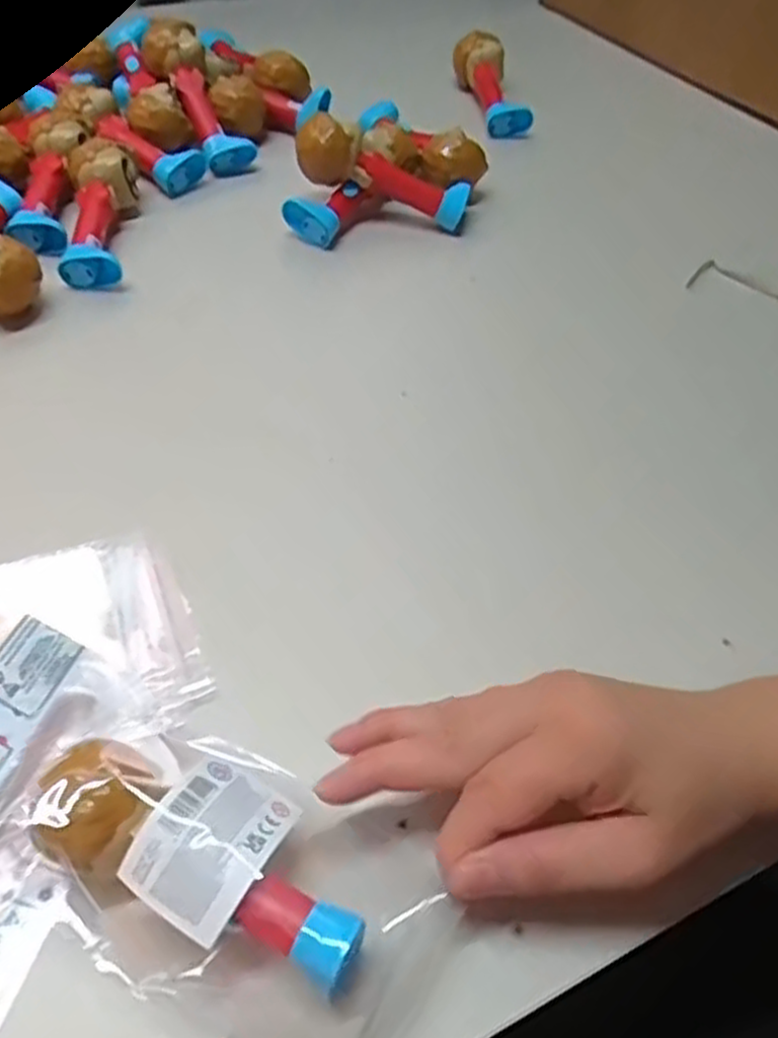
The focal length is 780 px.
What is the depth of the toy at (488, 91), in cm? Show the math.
Opposite edges: (469, 32), (516, 137)
Real span ≈ 10.0 cm
Span in pixels = √((516 − 469)² + (137 − 32)²) = 115 px
Depth = focal length × real span / span in pixels = 780 × 10.0 / 115 = 67.8 cm
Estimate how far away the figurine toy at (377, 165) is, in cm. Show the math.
Opposite edges: (301, 128), (470, 189)
Real span ≈ 12.7 cm
Span in pixels = √((470 − 301)² + (189 − 128)²) = 180 px
Depth = focal length × real span / span in pixels = 780 × 12.7 / 180 = 55.0 cm
